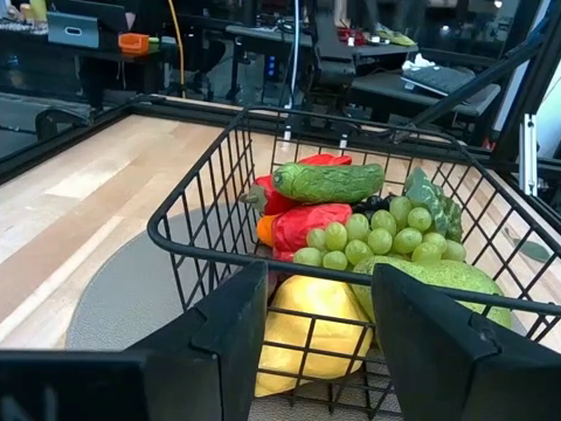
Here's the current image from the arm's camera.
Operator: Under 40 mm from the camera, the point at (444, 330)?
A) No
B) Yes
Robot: A
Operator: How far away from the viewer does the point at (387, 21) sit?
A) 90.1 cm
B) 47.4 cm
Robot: B
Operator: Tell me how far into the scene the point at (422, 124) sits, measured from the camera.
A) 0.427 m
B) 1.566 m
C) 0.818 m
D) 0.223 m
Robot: C
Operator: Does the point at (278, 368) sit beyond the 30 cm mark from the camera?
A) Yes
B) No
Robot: B
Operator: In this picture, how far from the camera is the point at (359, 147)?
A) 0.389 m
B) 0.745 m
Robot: B
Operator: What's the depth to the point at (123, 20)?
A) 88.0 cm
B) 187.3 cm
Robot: B
